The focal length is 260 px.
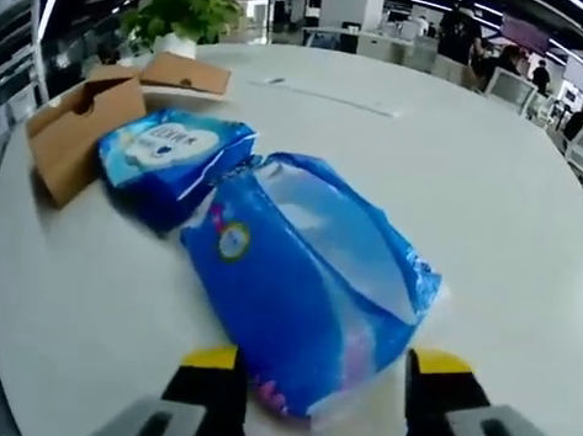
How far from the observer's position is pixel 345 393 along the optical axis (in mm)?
75

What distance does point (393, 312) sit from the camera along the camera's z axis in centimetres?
8.6

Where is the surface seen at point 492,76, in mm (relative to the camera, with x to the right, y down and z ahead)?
(1689, -1282, 1508)

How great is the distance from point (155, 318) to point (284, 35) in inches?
255.43

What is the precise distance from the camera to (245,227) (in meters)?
0.109

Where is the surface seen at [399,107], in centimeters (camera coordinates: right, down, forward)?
(18.6, -19.9, 40.1)

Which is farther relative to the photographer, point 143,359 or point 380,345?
point 143,359

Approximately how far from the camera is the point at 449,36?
171.3 centimetres

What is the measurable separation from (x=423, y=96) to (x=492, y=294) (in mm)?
502

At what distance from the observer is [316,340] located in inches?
3.25

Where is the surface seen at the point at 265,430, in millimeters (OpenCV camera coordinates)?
(-17, 101, 94)

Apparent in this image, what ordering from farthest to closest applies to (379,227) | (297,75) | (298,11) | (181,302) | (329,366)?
(298,11), (297,75), (181,302), (379,227), (329,366)

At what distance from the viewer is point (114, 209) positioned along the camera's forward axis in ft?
0.674

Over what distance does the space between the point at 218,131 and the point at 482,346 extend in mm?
271

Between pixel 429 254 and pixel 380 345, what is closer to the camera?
pixel 380 345

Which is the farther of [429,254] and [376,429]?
[429,254]

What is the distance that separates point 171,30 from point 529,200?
90.7 cm

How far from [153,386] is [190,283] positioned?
70mm

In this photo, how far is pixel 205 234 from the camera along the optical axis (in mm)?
122

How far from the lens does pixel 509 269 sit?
157 mm

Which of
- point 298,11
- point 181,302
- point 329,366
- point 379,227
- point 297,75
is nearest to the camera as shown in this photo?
point 329,366

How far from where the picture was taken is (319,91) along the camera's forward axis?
43.1 cm
